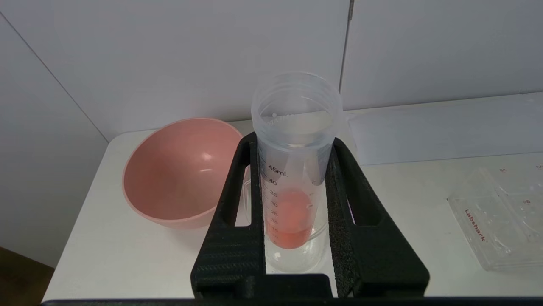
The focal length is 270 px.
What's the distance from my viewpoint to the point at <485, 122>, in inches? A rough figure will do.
16 inches
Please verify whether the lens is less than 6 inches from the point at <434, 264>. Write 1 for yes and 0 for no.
0
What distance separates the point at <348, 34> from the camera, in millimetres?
358 millimetres
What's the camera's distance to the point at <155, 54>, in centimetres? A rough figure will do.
36 centimetres
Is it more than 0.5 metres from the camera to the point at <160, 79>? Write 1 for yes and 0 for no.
0
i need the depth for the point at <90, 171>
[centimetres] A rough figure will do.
52 centimetres
